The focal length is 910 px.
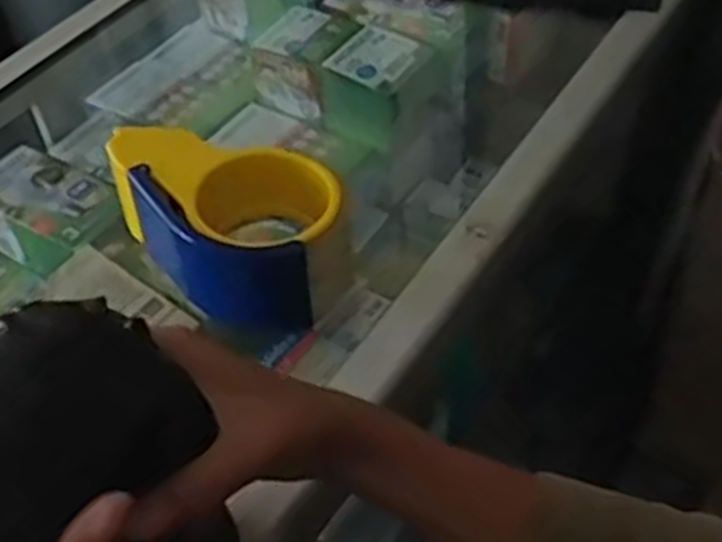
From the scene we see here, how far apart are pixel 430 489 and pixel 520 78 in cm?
45.8

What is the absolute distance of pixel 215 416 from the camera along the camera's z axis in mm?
323

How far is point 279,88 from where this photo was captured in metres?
0.704

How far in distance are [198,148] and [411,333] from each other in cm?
15.2

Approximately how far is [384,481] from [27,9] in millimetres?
1363

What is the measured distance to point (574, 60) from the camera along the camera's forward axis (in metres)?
0.719

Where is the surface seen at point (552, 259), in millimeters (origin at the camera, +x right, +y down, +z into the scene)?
(181, -10, 851)

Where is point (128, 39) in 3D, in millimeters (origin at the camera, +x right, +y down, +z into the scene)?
(-244, -244, 971)

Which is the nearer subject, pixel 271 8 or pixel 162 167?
pixel 162 167

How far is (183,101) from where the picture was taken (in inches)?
29.11

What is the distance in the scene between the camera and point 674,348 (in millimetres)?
773

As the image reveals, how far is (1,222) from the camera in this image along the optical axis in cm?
66.8

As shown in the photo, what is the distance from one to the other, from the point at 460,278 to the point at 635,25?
0.293 m

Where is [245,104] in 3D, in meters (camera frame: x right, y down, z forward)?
(-0.092, -0.134, 0.736)

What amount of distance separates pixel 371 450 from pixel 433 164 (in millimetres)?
407

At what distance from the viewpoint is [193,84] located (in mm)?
752

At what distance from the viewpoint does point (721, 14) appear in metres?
1.030

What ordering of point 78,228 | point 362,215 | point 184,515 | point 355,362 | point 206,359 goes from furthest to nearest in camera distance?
point 362,215
point 78,228
point 355,362
point 206,359
point 184,515

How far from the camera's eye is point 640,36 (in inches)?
26.42

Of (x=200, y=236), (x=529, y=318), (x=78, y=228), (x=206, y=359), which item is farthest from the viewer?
(x=529, y=318)

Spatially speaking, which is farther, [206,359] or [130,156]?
[130,156]

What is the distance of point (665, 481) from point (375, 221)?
1.379ft

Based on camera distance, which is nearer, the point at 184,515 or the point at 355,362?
the point at 184,515
